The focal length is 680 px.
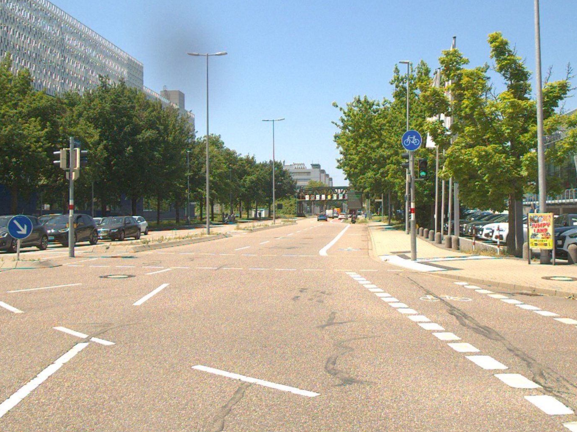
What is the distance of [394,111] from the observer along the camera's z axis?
53125 mm

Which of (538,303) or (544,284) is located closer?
(538,303)

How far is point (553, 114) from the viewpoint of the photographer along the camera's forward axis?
21182 millimetres

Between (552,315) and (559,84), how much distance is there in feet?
41.3

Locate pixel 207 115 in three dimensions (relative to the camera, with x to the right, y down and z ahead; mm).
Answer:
(-4715, -5562, 39647)

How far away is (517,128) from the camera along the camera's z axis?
19658 mm

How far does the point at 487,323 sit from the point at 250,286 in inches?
225

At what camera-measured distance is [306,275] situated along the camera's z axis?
1592 centimetres

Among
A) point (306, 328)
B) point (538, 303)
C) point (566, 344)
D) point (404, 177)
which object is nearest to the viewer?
point (566, 344)

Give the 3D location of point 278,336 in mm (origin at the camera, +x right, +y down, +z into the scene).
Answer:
(-113, 1368, 8121)

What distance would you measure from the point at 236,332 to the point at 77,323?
238 cm

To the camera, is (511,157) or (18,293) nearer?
(18,293)

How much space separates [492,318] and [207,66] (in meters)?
32.6

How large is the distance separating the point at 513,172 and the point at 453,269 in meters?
4.28

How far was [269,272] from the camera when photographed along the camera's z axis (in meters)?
16.6

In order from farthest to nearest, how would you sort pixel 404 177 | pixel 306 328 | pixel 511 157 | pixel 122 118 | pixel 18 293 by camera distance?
pixel 122 118
pixel 404 177
pixel 511 157
pixel 18 293
pixel 306 328

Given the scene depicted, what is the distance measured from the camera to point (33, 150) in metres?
50.0

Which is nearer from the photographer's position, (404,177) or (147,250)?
(147,250)

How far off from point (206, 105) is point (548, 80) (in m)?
22.6

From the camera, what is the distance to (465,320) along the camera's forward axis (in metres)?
9.37

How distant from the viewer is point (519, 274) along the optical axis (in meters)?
14.8

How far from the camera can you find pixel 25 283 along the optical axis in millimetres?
14053

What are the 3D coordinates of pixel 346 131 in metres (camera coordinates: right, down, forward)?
(4.81, -6.70, 56.16)
